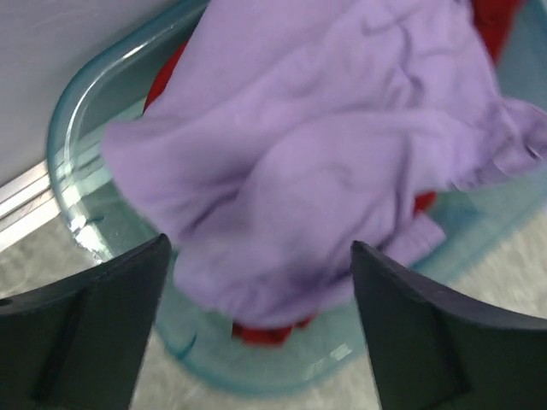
### From which side should air be blown at the teal tub at (77, 111) to move it toward the photo's middle, right or left?
A. right B. left
B

### What sign is the teal tub at (77, 111)'s horizontal offset from centre if leftward counts as positive, positive or negative?
A. positive B. negative
A

